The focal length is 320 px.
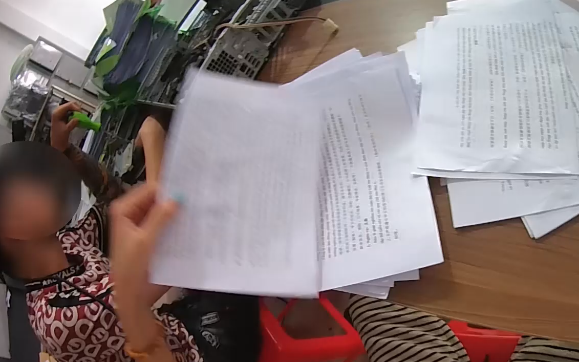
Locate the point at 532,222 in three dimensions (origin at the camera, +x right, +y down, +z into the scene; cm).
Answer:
(18.7, 3.0, 19.2)

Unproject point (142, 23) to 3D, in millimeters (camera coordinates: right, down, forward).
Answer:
(-448, -451, 761)

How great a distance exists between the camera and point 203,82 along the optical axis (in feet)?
1.05

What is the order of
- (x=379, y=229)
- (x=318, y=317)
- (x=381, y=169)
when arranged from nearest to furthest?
(x=379, y=229) → (x=381, y=169) → (x=318, y=317)

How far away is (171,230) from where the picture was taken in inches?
10.23

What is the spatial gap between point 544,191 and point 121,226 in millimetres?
354

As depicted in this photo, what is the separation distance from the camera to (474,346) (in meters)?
0.41

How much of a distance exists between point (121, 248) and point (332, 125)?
239 mm

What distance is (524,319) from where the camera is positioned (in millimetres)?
174

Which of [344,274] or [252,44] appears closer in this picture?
[344,274]

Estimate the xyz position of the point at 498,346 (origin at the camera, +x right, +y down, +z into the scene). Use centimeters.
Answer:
(32.6, 26.8, 37.4)

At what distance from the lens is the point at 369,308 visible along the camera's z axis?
0.51m

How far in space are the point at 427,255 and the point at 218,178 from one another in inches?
7.70

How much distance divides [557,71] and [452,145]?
0.450 feet

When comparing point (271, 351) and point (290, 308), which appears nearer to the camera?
point (271, 351)

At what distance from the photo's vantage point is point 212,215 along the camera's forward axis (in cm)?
28.0

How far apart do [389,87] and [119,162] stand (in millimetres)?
640

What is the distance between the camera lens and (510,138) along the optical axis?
226mm

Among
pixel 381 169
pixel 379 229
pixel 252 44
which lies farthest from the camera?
pixel 252 44

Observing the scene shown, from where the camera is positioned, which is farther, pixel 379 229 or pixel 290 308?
pixel 290 308

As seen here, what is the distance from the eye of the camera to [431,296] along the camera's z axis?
233 mm

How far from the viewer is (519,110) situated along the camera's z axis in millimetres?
226

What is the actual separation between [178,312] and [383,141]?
640mm
